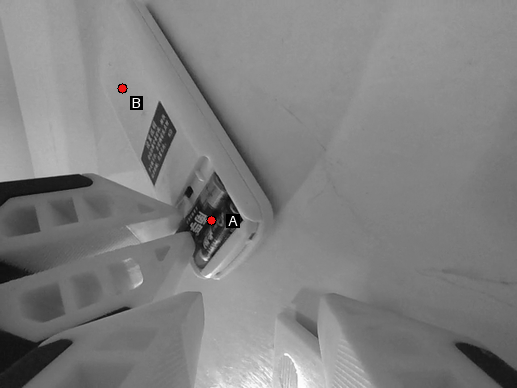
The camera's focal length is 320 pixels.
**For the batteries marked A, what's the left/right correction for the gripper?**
Left: 1.9cm.

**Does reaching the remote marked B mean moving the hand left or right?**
Left.

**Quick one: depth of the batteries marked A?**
12.0cm.

